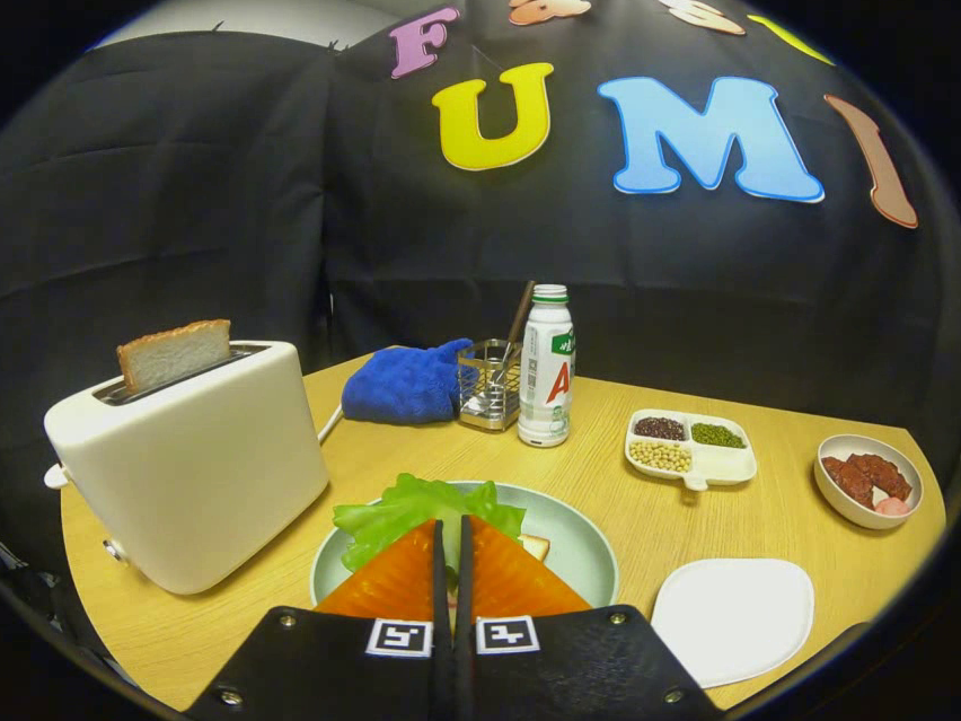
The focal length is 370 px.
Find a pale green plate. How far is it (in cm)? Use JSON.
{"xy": [581, 543], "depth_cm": 23.8}
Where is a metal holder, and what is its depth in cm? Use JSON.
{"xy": [491, 383], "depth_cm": 45.4}
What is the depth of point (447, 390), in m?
0.482
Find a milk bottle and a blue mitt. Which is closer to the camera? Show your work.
Milk bottle: at (547, 368), depth ≈ 38.6 cm
Blue mitt: at (406, 385), depth ≈ 49.1 cm
Compare the depths: 38.6 < 49.1
Closer to the camera: milk bottle
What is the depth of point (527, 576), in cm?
9.4
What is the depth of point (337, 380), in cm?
67.2
